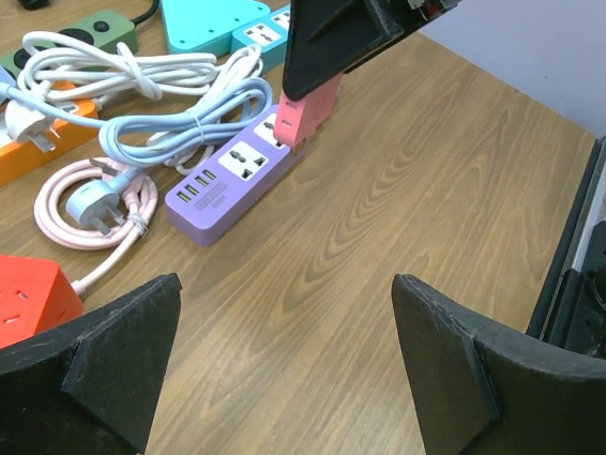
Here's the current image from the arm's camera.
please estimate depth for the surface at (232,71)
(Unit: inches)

about 17.1 inches

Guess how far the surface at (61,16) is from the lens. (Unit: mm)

about 483 millimeters

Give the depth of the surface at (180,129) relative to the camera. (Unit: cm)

about 36.4 centimeters

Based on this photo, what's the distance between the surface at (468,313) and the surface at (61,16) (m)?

about 0.562 meters

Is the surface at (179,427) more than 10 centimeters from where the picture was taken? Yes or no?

yes

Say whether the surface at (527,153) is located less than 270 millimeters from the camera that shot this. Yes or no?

no

